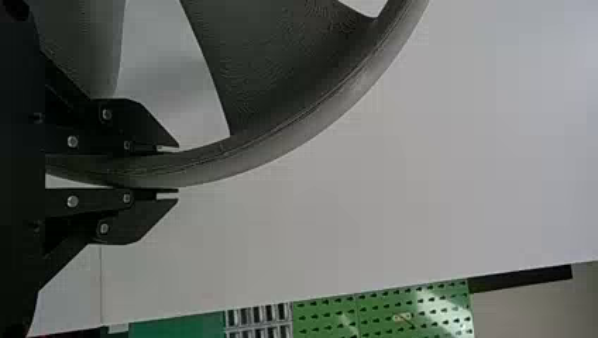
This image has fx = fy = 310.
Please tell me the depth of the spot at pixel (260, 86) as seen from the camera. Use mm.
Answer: 138 millimeters
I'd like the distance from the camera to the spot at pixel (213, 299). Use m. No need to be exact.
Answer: 0.34 meters
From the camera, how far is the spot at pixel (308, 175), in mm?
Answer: 368 millimeters
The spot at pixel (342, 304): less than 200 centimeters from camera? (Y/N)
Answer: Y
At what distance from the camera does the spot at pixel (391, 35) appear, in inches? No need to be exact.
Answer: 5 inches
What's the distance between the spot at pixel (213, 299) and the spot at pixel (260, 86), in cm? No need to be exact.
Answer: 28 centimeters
